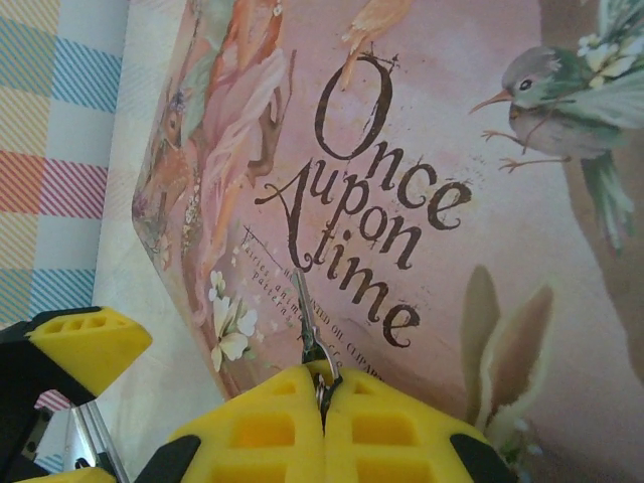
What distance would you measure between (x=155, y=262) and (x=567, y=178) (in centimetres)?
18.1

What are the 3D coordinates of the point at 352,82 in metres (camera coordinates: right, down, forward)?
(0.009, -0.041, 0.101)

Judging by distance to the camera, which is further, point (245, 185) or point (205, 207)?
point (205, 207)

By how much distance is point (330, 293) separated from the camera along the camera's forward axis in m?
0.105

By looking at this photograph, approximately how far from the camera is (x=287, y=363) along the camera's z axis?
0.117 metres

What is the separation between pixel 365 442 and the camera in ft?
0.237

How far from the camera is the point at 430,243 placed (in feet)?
0.269

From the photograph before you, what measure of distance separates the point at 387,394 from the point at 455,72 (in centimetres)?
6.5

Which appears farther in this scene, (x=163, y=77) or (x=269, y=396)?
(x=163, y=77)

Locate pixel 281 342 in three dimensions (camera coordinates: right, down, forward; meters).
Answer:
(-0.011, 0.030, 0.120)

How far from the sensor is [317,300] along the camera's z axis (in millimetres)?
108

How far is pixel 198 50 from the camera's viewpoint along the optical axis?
0.559 ft

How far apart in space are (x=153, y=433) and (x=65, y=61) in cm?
53.5

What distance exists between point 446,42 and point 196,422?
0.288ft

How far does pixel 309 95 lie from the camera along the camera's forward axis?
0.374 feet

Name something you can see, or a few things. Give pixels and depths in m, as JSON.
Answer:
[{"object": "box lid", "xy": [433, 151], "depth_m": 0.082}, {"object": "key", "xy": [308, 324], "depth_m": 0.102}]

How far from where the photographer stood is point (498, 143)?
72 mm

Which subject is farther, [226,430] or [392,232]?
[392,232]
